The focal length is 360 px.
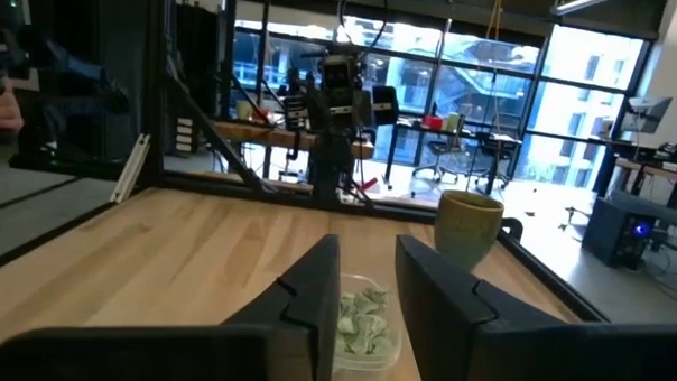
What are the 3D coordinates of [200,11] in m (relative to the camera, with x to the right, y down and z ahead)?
(-1.217, -1.573, 3.217)

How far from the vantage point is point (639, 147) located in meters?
3.45

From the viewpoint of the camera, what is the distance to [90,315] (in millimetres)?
359

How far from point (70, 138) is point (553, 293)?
0.96 metres

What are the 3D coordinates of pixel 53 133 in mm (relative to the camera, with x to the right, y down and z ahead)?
(-579, -115, 741)

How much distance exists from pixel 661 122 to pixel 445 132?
2047 millimetres

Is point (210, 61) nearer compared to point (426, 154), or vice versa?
point (210, 61)

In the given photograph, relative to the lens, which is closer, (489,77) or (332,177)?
(332,177)

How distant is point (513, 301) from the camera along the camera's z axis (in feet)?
0.22

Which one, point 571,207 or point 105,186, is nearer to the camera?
point 105,186

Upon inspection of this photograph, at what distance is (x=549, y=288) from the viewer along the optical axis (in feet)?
1.85

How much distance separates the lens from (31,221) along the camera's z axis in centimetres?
53.4

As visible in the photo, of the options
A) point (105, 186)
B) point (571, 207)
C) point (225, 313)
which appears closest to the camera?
point (225, 313)

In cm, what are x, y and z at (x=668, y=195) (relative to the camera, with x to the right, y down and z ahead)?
(298.2, 4.6, 324.5)

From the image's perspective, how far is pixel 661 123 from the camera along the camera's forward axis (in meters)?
3.51

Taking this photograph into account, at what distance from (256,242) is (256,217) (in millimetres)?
108

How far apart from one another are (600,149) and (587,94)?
0.69 m

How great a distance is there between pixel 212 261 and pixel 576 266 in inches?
128.87

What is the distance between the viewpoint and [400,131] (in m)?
4.41

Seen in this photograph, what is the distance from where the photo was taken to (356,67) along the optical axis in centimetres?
60.3

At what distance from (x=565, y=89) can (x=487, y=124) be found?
1.01 metres

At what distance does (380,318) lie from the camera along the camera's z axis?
0.36m

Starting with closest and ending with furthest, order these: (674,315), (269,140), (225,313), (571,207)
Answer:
(225,313), (269,140), (674,315), (571,207)
